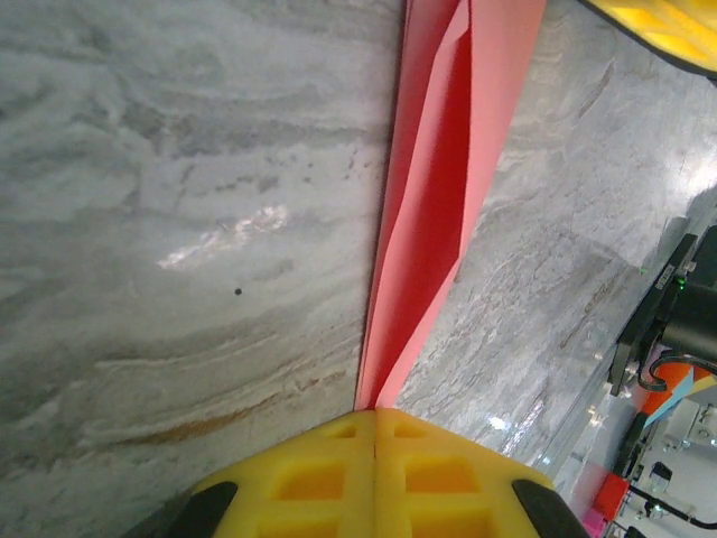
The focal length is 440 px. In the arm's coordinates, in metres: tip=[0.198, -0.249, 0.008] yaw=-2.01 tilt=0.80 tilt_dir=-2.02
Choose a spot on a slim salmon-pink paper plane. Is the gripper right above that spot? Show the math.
Slim salmon-pink paper plane: at (466, 47)
Going straight down, the gripper lands at: (364, 431)
Offset right in the image ≈ 0.020 m
Offset up in the image ≈ 0.073 m
Image right, in the arm's axes = (cos(yaw), sin(yaw)) = (cos(-2.01), sin(-2.01)) = (-0.425, -0.905)
Image up, in the arm's axes = (-sin(yaw), cos(yaw)) = (0.905, -0.425)
Move = offset right × image right + offset up × image up = 0.020 × (-0.425, -0.905) + 0.073 × (0.905, -0.425) = (0.058, -0.049) m
Goal = tip + move = (0.198, -0.249) + (0.058, -0.049) = (0.256, -0.298) m
Length of the move = √(0.058² + (-0.049)²) = 0.076 m
Lined up (within 0.02 m)? 0.076 ≥ 0.02, so no
